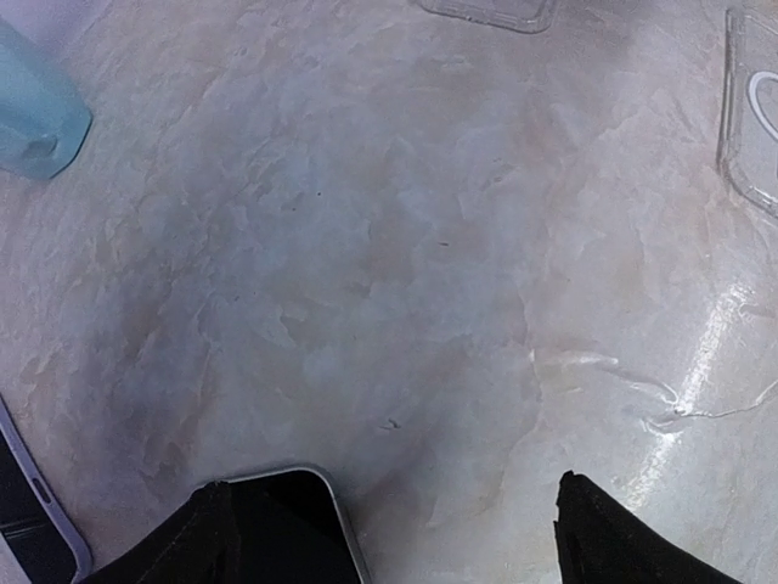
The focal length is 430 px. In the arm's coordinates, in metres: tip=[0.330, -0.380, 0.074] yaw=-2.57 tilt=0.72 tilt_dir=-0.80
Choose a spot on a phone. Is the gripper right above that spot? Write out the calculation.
Phone: pixel (55, 548)
Spot straight below the gripper: (423, 464)
Offset right in the image ≈ -0.206 m
Offset up in the image ≈ -0.073 m
Image right, in the arm's axes = (cos(yaw), sin(yaw)) = (cos(-2.57), sin(-2.57)) = (-0.841, -0.541)
Image up, in the arm's axes = (-sin(yaw), cos(yaw)) = (0.541, -0.841)
Move = offset right × image right + offset up × image up = -0.206 × (-0.841, -0.541) + (-0.073) × (0.541, -0.841) = (0.134, 0.173) m
Goal = tip + move = (0.330, -0.380) + (0.134, 0.173) = (0.464, -0.207) m
Length of the move = √(0.134² + 0.173²) = 0.219 m
Lined up (within 0.02 m)? 0.219 ≥ 0.02, so no
